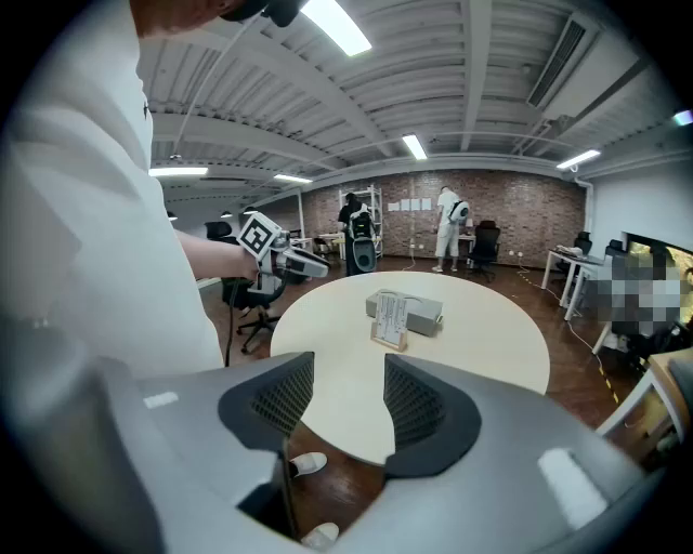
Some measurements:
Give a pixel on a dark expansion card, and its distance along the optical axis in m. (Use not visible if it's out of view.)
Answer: not visible
